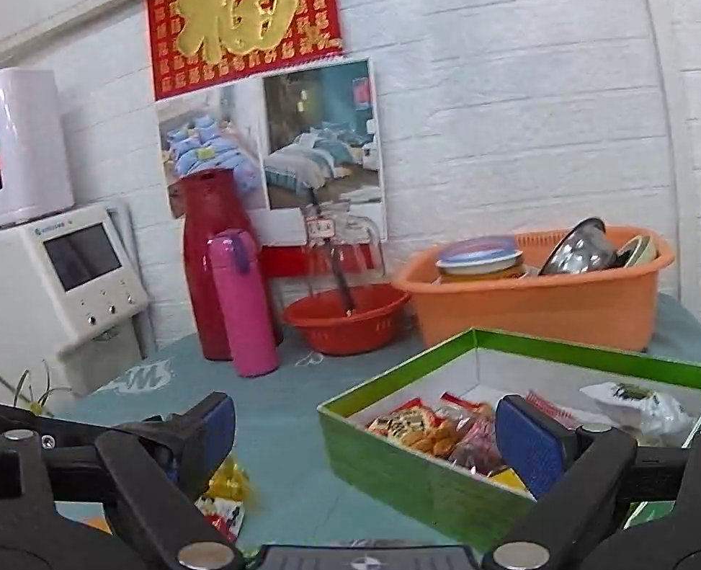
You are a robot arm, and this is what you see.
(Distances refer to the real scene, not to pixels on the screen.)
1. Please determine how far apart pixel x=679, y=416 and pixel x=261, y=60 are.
about 75.7 cm
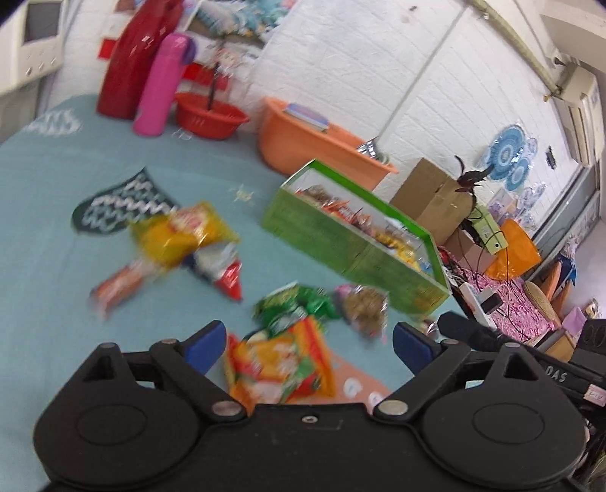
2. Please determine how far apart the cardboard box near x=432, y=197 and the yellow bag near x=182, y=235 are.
about 83.9 cm
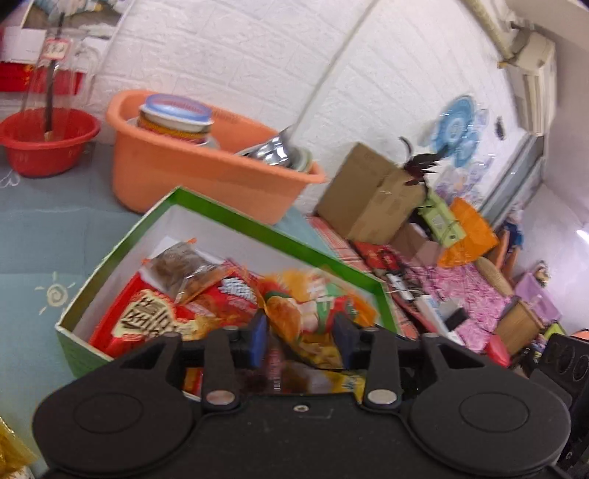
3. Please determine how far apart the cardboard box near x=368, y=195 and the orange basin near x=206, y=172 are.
about 50.5 cm
